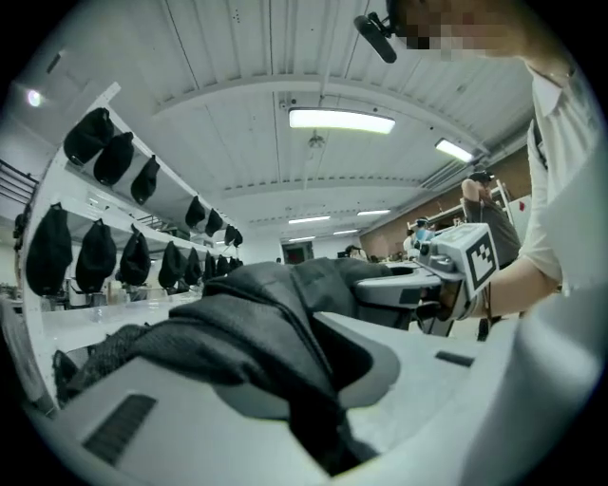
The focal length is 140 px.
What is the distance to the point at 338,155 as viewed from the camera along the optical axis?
7.359ft

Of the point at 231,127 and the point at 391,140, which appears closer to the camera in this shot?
the point at 231,127

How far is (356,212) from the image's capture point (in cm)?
462.4

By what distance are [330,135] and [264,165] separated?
117.2 cm

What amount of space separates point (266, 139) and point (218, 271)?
1.807 meters

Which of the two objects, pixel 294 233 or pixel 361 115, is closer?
pixel 361 115

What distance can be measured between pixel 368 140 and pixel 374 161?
0.685 metres

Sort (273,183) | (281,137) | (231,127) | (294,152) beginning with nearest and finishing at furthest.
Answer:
(231,127), (281,137), (294,152), (273,183)

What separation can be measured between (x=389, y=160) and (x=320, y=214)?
8.795 feet

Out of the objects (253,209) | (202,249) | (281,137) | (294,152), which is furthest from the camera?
(253,209)

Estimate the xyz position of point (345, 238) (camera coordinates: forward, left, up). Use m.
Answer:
(5.413, -1.628, 0.115)

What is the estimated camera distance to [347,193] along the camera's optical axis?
3.587m

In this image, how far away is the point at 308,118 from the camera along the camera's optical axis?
1.143 meters

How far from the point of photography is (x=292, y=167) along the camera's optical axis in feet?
7.949

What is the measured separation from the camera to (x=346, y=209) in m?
4.692

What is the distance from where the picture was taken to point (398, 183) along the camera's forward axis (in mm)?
3138

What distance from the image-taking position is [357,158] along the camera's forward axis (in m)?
2.365

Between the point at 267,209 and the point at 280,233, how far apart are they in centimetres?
138.2

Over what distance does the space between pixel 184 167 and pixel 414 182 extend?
17.101 ft

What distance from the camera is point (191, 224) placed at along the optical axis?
90.9 cm

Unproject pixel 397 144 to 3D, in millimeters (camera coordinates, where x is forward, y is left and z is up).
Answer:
(1978, -1670, 1724)

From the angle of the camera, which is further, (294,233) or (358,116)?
(294,233)

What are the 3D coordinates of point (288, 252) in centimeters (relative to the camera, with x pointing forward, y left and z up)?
(523.1, 55.2, -38.2)
